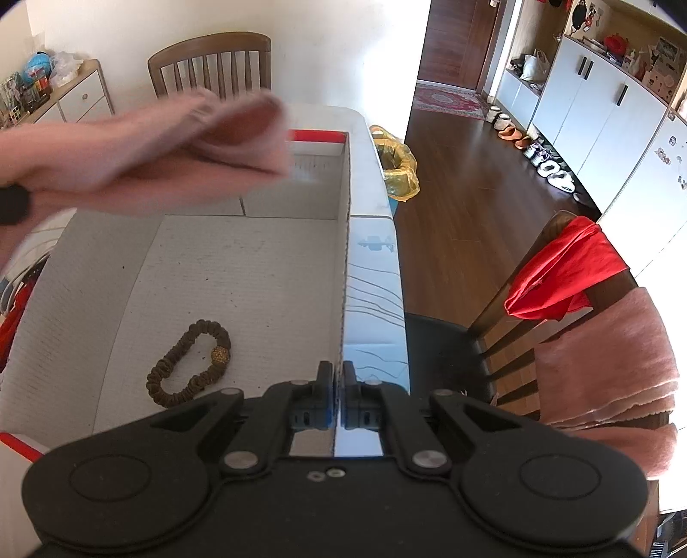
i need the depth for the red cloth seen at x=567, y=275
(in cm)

Around 35.2 centimeters.

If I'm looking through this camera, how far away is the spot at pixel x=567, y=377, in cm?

Roughly 33.2 centimeters.

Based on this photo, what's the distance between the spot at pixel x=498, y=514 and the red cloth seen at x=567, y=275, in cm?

It's about 41.9 centimeters.

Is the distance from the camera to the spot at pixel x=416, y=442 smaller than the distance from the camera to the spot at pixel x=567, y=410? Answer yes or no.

Yes.

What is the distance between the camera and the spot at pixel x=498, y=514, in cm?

3.9 centimeters, roughly.

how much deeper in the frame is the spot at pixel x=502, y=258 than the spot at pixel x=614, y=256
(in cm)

Approximately 99.1 centimeters.

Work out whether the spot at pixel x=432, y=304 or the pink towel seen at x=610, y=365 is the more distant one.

The spot at pixel x=432, y=304 is farther.

